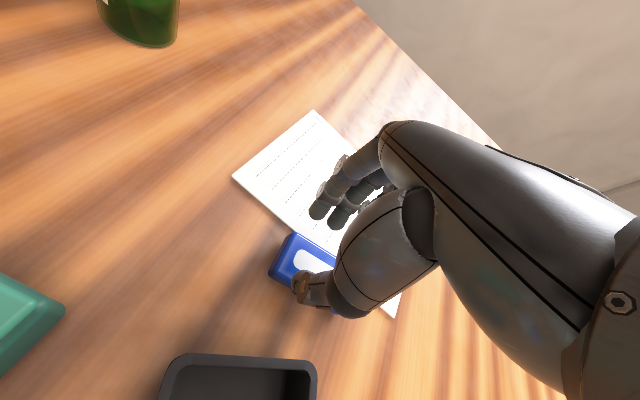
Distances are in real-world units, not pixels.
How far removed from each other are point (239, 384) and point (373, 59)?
623mm

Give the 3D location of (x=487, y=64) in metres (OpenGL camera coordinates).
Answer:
(1.200, 0.971, -1.773)

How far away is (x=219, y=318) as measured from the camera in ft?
0.645

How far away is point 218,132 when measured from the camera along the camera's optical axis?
26.9 cm

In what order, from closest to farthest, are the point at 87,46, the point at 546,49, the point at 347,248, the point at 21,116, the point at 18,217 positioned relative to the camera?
1. the point at 347,248
2. the point at 18,217
3. the point at 21,116
4. the point at 87,46
5. the point at 546,49

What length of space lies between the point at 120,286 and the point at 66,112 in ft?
0.496

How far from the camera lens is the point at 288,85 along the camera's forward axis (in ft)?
1.201

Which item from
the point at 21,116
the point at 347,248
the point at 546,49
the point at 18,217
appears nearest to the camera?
the point at 347,248

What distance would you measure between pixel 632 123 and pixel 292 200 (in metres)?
2.671

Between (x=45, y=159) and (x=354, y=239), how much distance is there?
0.776 ft

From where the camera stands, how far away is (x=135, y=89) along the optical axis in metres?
0.241

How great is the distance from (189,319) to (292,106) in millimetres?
283

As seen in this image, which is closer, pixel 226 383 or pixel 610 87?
pixel 226 383

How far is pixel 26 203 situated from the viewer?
167 millimetres

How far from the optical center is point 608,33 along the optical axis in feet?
4.807

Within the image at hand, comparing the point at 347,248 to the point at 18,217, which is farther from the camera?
the point at 18,217

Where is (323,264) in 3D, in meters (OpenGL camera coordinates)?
(0.003, -0.062, -0.236)

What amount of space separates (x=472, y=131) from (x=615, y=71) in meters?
1.778

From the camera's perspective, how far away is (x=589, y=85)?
1.654m

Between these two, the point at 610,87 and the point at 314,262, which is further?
the point at 610,87

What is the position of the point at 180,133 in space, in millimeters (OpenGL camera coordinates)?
(-139, 66, -246)

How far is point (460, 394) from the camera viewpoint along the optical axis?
28.8 cm

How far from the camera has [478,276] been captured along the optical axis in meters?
0.061
